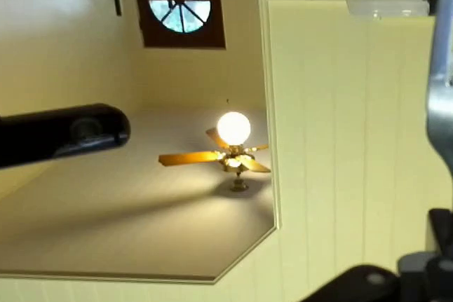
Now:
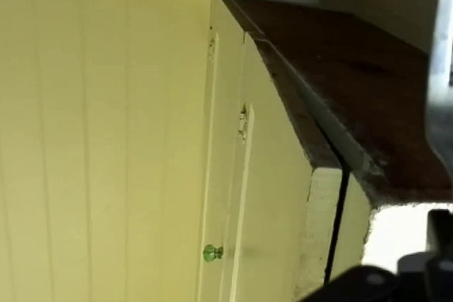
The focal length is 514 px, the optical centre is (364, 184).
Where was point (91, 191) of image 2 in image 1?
[367, 197]
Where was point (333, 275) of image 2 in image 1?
out of view
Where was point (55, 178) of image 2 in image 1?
[341, 185]
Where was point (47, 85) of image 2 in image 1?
[339, 110]
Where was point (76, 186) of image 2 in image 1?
[356, 192]
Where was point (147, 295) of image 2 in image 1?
hidden
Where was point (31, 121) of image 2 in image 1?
[327, 139]
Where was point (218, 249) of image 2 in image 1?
out of view
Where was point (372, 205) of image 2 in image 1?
out of view
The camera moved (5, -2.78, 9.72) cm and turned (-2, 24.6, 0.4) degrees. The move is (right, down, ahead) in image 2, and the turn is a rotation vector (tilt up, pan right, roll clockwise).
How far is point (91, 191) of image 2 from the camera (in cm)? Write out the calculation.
In image 1: (367, 197)
Lens distortion: small
Without the rotation = (367, 197) rotated by (2, -24.6, -0.4) degrees = (132, 180)
Disparity in x = 132 − 91 = 41 px
Pixels from centre = 132 − 364 = -232 px
Depth = (focal length × move right − pixels from centre × move ahead) ÷ disparity = (514 × 5 − (-232) × 9.72) ÷ 41 = (2570 − (-2255.04)) ÷ 41 = 4825.04 ÷ 41 = 117.7 cm
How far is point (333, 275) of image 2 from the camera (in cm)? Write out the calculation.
In image 1: out of view, so can't triangulate
Depth ≈ 36.3 cm
